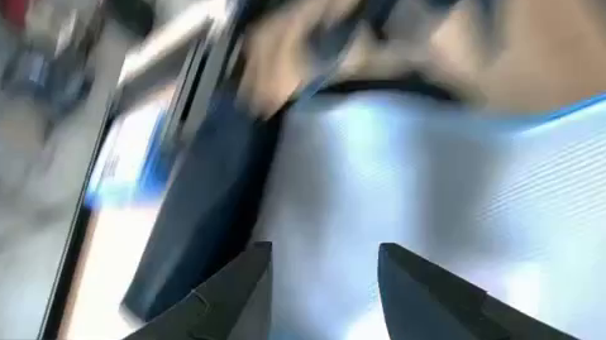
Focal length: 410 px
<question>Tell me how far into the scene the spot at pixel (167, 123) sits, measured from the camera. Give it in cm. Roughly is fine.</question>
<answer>59 cm or so.</answer>
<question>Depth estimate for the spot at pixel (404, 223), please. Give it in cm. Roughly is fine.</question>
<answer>34 cm or so.</answer>
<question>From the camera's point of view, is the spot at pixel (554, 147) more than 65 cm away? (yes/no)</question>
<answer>No</answer>
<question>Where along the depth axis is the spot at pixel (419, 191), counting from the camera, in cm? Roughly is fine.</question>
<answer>Estimated at 33 cm.</answer>
